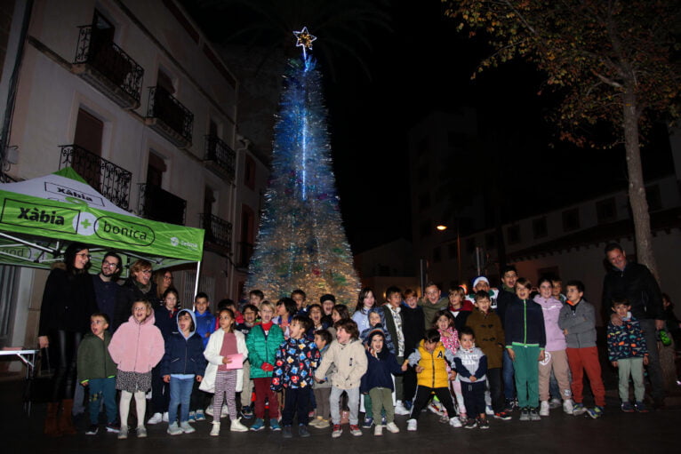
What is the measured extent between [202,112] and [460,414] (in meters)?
15.7

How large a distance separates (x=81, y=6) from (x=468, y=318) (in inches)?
489

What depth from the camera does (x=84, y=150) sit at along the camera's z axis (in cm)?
1153

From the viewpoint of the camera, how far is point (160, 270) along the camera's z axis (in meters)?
13.4

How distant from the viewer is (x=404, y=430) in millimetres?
5844

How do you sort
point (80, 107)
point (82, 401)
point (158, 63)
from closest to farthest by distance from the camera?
point (82, 401)
point (80, 107)
point (158, 63)

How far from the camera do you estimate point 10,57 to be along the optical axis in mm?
9383

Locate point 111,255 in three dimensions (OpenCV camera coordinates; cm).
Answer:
(-330, 41, 639)

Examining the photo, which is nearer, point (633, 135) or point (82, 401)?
point (82, 401)

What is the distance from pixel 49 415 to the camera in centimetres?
554

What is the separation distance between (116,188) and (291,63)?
21.1 feet

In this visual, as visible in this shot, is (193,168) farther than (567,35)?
Yes

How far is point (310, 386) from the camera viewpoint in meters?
5.95

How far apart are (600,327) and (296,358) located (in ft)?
67.6

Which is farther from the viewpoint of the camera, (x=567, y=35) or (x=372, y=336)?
(x=567, y=35)

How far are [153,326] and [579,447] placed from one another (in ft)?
17.6

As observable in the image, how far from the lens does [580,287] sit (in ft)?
22.4

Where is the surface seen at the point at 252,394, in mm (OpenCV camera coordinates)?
(-1423, 2703, 7133)

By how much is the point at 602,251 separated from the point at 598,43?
1571cm

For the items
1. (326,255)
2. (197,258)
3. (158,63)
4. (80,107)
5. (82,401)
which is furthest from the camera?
(158,63)

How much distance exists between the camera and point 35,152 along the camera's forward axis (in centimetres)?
1020

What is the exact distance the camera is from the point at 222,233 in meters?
19.2

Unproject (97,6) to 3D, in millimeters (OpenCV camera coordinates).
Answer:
(-6961, -6312, 12695)
